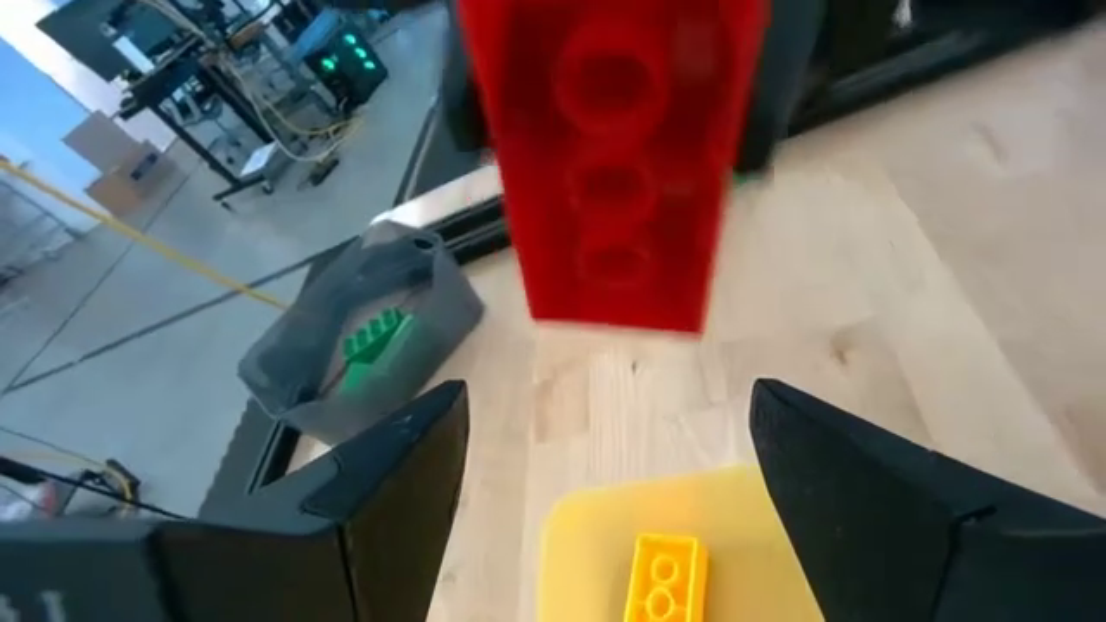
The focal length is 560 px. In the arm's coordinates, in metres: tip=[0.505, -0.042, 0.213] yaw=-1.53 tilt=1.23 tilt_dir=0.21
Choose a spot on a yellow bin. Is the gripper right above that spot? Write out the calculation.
Yellow bin: pixel (709, 507)
Going straight down, the gripper lands at: (609, 414)
Error right in the picture ≈ -0.014 m (as if seen from straight overhead; perspective puts the point's pixel right of the landing spot)
Error up in the picture ≈ 0.068 m (as if seen from straight overhead; perspective puts the point's pixel below the landing spot)
Picture right, in the arm's axes = (cos(yaw), sin(yaw)) = (cos(-1.53), sin(-1.53)) = (0.041, -0.999)
Picture up, in the arm's axes = (-sin(yaw), cos(yaw)) = (0.999, 0.041)
Move = error right × picture right + error up × picture up = -0.014 × (0.041, -0.999) + 0.068 × (0.999, 0.041) = (0.067, 0.017) m
New position = tip + move = (0.505, -0.042) + (0.067, 0.017) = (0.572, -0.025) m
Distance to move = √(0.067² + 0.017²) = 0.069 m
Lined up (within 0.02 m)? 0.069 ≥ 0.02, so no
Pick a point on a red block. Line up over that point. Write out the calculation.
Red block: pixel (616, 76)
Going straight down, the gripper lands at: (609, 414)
Error right in the picture ≈ 0.026 m
Error up in the picture ≈ -0.003 m
Picture right, in the arm's axes = (cos(yaw), sin(yaw)) = (cos(-1.53), sin(-1.53)) = (0.041, -0.999)
Picture up, in the arm's axes = (-sin(yaw), cos(yaw)) = (0.999, 0.041)
Move = error right × picture right + error up × picture up = 0.026 × (0.041, -0.999) + (-0.003) × (0.999, 0.041) = (-0.002, -0.026) m
New position = tip + move = (0.505, -0.042) + (-0.002, -0.026) = (0.503, -0.068) m
Distance to move = √((-0.002)² + (-0.026)²) = 0.026 m
Lined up to begin with (within 0.02 m)? 0.026 ≥ 0.02, so no
